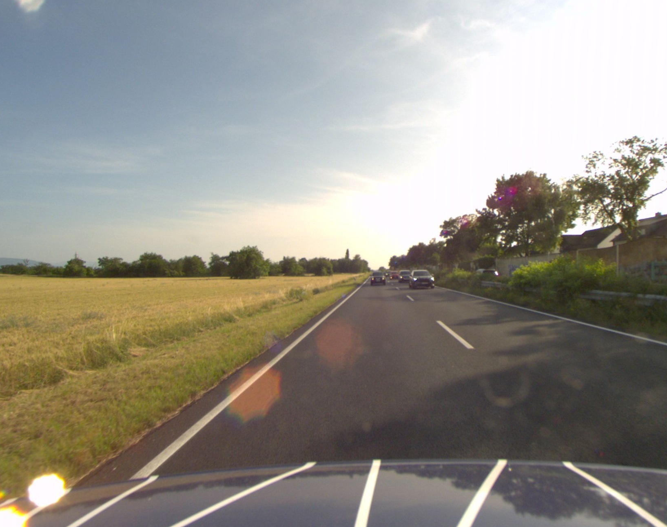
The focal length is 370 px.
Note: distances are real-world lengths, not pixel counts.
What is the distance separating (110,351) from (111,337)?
201cm

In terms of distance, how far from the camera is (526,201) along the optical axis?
5103 cm

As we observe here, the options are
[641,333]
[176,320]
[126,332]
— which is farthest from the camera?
[176,320]

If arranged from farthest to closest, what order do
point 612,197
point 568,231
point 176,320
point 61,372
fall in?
point 568,231 → point 612,197 → point 176,320 → point 61,372

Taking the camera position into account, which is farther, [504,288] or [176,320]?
[504,288]

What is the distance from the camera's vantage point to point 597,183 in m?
30.2

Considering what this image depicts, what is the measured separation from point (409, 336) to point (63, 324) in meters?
14.2

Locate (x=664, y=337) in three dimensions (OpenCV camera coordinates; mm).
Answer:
(7234, 1619, 7209)

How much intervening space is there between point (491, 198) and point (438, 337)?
5642 cm

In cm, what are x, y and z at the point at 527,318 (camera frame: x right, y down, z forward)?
(628, 177, 1120)

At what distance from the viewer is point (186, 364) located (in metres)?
7.53

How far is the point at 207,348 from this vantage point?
30.1 feet

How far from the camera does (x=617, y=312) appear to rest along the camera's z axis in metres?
9.67

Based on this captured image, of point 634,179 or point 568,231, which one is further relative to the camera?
point 568,231

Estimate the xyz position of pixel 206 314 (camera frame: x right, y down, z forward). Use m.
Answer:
(-5.66, 2.36, 17.80)

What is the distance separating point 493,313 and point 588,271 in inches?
133

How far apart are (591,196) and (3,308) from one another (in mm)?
45637

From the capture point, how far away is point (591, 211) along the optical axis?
34126 mm

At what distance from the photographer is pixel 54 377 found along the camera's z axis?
908 cm

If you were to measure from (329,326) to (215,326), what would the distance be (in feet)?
22.8

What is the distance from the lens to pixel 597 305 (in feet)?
37.0

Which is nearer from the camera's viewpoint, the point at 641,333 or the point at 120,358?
the point at 641,333

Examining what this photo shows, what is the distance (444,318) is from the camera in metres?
12.0
